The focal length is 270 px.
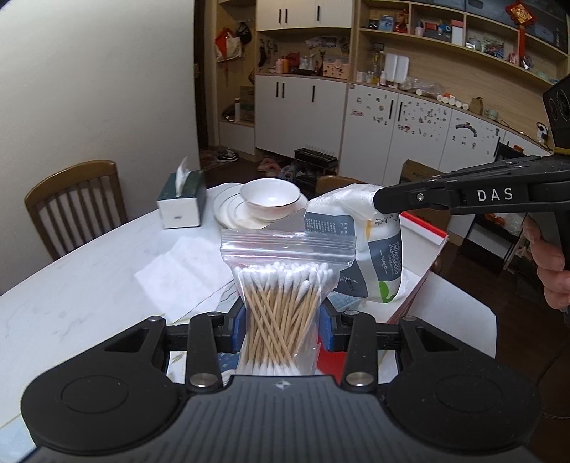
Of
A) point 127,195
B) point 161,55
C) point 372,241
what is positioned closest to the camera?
point 372,241

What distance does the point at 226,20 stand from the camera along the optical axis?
7.332ft

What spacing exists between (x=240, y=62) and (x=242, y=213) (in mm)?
2736

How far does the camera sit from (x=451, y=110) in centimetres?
138.1

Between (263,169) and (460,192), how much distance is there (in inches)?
101.31

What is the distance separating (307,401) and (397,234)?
17.8 centimetres

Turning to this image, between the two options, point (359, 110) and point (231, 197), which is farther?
point (359, 110)

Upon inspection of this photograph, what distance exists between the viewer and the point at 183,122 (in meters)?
1.191

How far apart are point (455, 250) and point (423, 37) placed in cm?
158.6

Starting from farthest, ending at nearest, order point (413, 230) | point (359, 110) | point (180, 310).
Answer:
point (359, 110) → point (413, 230) → point (180, 310)

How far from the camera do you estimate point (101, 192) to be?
0.947 meters

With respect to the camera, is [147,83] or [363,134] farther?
[363,134]

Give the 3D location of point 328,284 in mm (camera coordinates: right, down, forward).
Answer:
(25, 25, 141)

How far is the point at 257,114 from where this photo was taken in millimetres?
2490

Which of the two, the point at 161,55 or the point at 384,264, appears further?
the point at 161,55

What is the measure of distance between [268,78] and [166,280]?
2.374 metres

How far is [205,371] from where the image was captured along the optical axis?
0.205 feet

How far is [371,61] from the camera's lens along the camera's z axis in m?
1.772

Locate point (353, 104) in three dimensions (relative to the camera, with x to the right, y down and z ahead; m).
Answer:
(0.549, -1.031, 1.834)

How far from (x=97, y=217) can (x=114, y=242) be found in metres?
0.680

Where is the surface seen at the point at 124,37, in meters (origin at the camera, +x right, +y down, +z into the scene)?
(-0.662, -0.840, 0.731)

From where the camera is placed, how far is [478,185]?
0.109 meters

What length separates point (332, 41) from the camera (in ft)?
6.374
